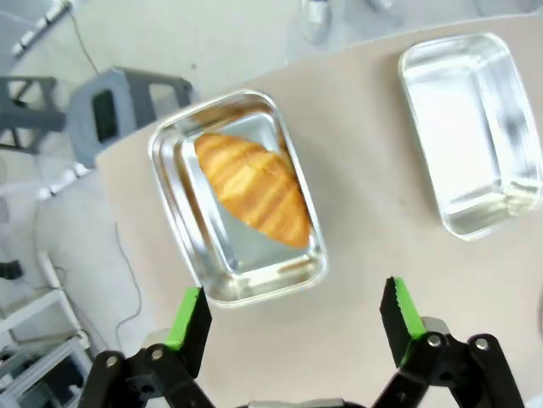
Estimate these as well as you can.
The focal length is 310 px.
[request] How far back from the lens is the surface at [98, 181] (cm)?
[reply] 131.5 centimetres
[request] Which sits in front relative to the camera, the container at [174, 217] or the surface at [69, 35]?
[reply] The container at [174, 217]
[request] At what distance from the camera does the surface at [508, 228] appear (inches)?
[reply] 11.5 inches
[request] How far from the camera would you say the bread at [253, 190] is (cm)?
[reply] 27.8 centimetres
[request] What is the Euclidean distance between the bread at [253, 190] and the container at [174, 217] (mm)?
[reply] 80 millimetres
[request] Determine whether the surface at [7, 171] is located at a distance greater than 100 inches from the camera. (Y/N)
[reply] N
